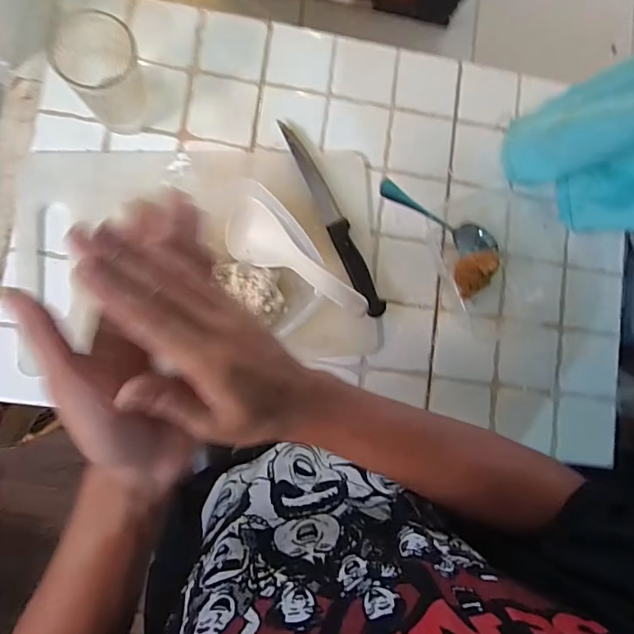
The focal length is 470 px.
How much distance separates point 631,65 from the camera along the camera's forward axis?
476 millimetres

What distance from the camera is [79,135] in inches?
21.83

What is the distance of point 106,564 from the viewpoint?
294 mm

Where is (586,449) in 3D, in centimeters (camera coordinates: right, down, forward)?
(33.6, 16.5, 59.4)

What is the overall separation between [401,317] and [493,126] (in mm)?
280

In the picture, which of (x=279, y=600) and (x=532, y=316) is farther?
(x=532, y=316)

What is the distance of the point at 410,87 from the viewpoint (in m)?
0.609

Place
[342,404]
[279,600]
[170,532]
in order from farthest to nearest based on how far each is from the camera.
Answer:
1. [170,532]
2. [342,404]
3. [279,600]

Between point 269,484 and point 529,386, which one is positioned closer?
point 269,484

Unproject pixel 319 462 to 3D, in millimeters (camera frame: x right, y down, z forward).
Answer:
(2, 145, 472)

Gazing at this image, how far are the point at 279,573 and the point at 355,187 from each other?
1.403 ft

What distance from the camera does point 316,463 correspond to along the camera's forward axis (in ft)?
1.537

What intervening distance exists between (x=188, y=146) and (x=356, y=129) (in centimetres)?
20.7

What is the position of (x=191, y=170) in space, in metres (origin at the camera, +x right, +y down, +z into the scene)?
(-0.148, -0.173, 0.560)

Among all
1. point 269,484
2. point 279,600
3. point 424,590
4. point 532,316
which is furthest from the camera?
point 532,316

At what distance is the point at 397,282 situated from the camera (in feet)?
1.932

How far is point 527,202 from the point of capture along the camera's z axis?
0.609 m

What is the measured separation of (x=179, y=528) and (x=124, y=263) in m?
0.405

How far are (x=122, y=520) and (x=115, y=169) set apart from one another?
0.403 meters

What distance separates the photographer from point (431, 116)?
610 mm

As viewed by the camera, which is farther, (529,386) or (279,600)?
(529,386)

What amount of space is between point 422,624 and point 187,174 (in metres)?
0.497

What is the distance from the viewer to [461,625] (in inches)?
9.24
